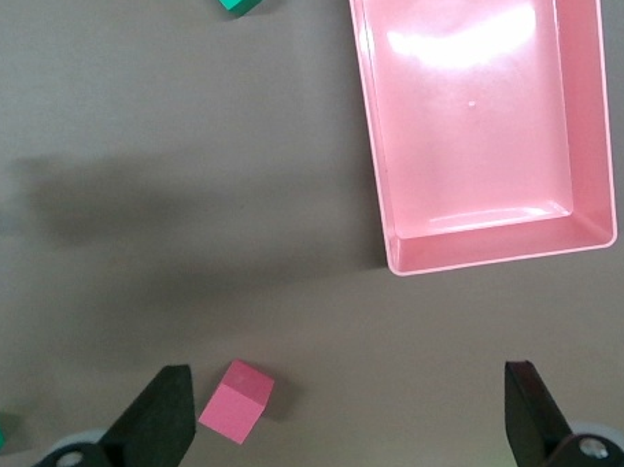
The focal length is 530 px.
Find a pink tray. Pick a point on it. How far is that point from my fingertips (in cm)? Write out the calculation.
Where the fingertips would meet: pixel (349, 370), depth ≈ 16.4 cm
Pink tray: pixel (480, 44), depth ≈ 61.4 cm
Forward = object depth - fingertip depth = 61.4 - 16.4 = 45.0 cm
Right of the fingertips ≈ 12.2 cm
Down from the fingertips ≈ -21.4 cm
Straight-line distance = √(forward² + right² + down²) = √(45.0² + 12.2² + (-21.4)²) = 51.3 cm
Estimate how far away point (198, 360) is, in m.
0.685
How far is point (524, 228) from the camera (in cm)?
63.5
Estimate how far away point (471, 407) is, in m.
0.697
